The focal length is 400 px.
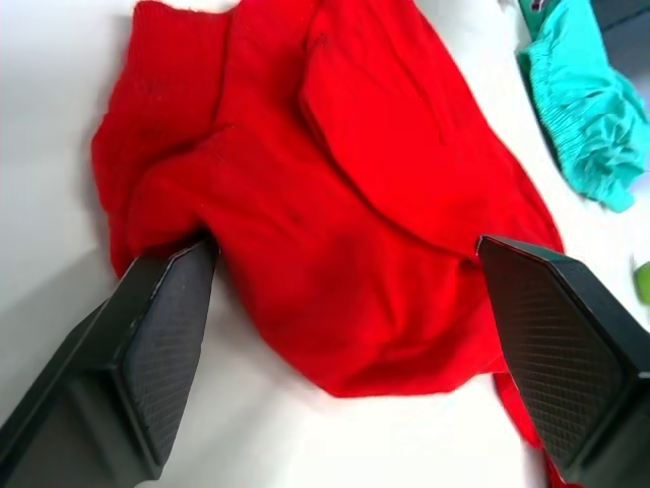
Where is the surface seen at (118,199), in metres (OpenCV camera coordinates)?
(-0.044, -0.009, 0.083)

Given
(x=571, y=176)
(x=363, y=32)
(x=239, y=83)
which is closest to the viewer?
(x=239, y=83)

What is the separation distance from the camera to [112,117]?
8.9 centimetres

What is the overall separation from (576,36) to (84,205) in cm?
51.5

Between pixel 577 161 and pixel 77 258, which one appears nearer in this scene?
pixel 77 258

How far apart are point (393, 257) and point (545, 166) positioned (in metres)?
0.325

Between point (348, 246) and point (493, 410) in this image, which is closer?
point (348, 246)

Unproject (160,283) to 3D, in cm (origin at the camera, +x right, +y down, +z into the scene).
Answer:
(-2.7, 0.7, 6.5)

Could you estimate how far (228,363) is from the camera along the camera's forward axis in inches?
3.81

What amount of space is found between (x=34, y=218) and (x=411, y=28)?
7.75 inches

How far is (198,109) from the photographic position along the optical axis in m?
0.101

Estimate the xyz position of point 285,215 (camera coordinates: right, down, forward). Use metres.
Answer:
(-0.011, -0.007, 0.105)

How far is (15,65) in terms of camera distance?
8.4 centimetres

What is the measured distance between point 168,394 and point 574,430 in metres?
0.069

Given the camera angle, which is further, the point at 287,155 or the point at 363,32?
the point at 363,32

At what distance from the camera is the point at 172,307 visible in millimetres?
69

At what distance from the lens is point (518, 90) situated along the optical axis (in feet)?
1.265

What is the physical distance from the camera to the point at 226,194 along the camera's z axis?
0.295 ft

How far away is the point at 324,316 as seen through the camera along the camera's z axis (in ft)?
0.354

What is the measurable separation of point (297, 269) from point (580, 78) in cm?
46.4

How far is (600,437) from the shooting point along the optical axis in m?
0.061

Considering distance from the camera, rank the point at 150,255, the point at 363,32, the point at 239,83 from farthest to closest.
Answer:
1. the point at 363,32
2. the point at 239,83
3. the point at 150,255

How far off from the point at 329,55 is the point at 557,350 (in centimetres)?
11.8
